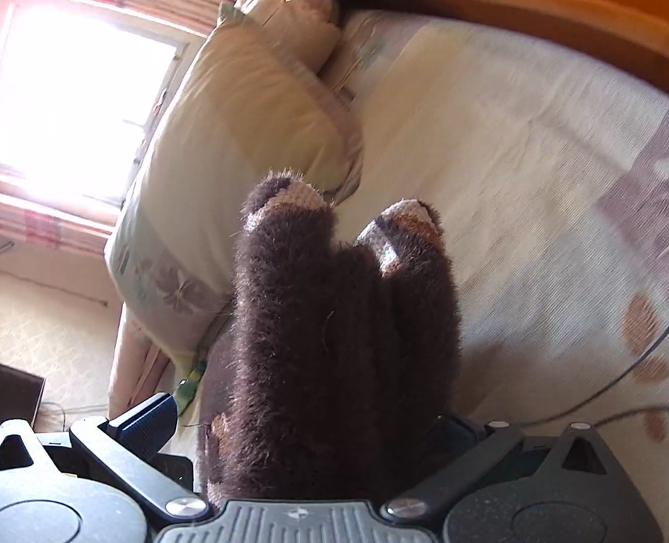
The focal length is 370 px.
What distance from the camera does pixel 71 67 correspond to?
80.27 inches

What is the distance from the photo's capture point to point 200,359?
80.7 cm

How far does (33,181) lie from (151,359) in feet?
8.557

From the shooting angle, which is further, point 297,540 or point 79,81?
point 79,81

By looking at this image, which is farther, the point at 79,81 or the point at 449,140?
the point at 79,81

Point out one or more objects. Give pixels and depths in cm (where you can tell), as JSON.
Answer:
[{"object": "bed", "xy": [537, 167], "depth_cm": 21.8}, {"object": "sweater", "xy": [335, 343]}]

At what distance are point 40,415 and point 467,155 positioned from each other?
9.805 feet

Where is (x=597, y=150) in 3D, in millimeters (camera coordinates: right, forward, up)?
(159, 177, 77)

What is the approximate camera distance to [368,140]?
45.7 cm

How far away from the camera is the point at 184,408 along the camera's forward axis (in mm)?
830

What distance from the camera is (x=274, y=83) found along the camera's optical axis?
0.486 meters

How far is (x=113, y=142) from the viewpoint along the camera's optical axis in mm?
2555

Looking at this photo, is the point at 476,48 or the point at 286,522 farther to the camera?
the point at 476,48

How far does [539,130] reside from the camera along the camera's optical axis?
0.731ft

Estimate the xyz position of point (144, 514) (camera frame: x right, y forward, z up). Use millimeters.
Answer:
(-36, 55, -47)

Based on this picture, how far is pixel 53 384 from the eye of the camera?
7.165ft

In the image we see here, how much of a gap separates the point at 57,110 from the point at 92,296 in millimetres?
1766

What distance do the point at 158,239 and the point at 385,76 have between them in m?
0.493
